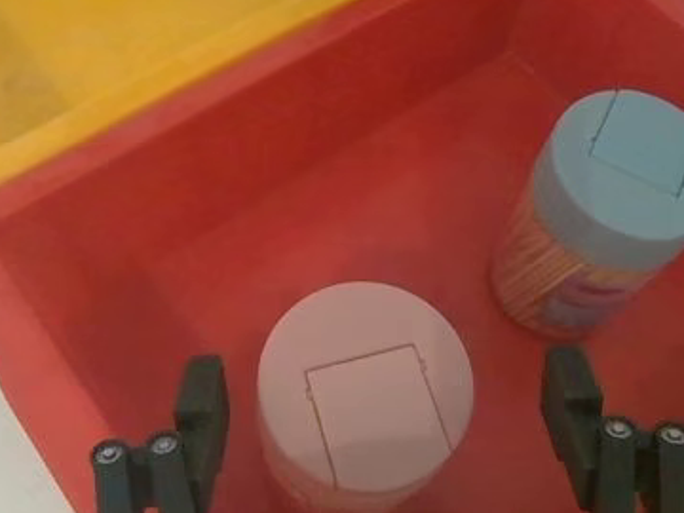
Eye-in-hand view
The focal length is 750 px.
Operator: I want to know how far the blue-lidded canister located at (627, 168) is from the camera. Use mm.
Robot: 199mm
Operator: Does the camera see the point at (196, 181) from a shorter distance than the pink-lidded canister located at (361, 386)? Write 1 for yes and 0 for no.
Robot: 0
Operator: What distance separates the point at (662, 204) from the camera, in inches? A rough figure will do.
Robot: 8in
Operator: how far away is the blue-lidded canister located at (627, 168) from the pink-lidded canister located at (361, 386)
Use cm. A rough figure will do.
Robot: 10cm
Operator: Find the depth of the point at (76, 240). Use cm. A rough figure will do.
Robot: 23cm
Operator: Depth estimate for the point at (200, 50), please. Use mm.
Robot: 228mm
